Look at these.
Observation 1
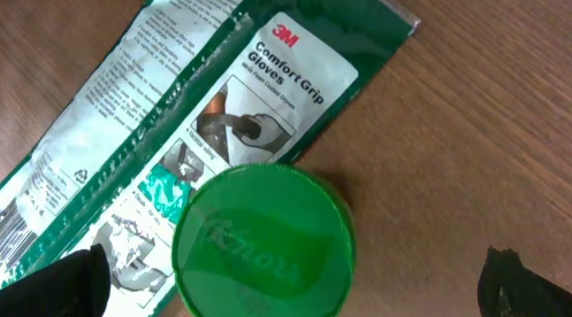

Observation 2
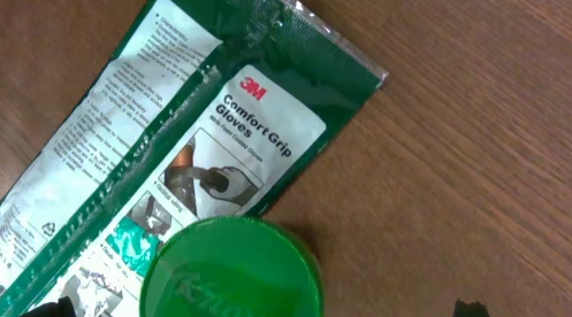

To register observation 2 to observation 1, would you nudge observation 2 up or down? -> Up
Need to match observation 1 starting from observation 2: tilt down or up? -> Down
